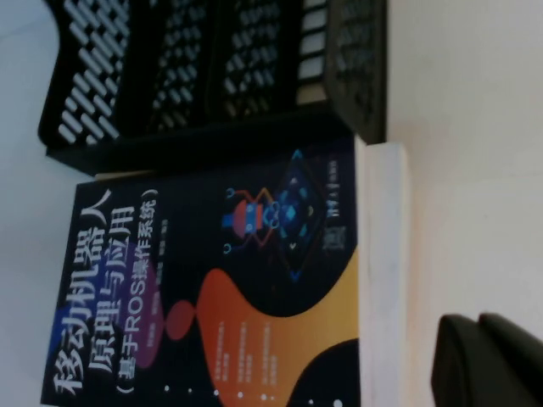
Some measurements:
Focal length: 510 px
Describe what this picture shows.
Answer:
A thick book with a dark cover and Chinese writing lies on a pale surface, with a black slotted container resting at its top edge and a dark object in the lower right corner.
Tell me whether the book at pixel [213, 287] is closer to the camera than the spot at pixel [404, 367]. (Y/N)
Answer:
N
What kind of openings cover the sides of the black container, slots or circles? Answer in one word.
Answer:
Slots
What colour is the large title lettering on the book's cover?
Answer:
The large title lettering is white.
